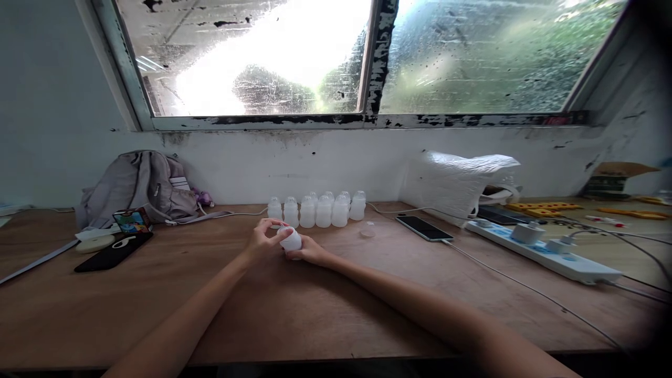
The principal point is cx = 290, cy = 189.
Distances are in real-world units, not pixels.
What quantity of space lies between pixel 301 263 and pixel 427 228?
1.801ft

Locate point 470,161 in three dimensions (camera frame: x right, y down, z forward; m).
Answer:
(0.562, -0.115, 0.519)

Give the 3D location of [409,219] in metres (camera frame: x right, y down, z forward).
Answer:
(0.477, 0.156, 0.666)

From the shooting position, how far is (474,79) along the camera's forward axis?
0.662 m

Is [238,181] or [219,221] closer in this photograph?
[219,221]

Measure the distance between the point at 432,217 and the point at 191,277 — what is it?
0.782 metres

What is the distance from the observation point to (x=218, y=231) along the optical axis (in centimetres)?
54.0

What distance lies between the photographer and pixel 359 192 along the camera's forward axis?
0.569 m

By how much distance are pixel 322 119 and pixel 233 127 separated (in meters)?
0.364

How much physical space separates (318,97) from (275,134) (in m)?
7.066

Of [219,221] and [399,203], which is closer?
[219,221]

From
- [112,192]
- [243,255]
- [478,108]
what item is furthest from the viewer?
[478,108]

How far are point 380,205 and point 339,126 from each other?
1.578 feet

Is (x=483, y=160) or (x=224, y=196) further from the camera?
(x=224, y=196)

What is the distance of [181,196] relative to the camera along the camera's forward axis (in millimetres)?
647

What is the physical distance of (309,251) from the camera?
35.4cm

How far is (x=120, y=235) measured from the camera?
0.522m

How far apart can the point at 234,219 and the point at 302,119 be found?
1.916ft

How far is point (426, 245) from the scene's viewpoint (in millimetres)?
447

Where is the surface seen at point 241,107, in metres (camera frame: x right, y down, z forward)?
(-1.147, -2.578, 3.955)

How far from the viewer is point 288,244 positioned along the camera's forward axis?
367 millimetres

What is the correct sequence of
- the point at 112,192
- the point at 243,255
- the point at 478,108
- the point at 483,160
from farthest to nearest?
the point at 478,108
the point at 112,192
the point at 483,160
the point at 243,255

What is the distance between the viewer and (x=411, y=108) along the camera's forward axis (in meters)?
0.715
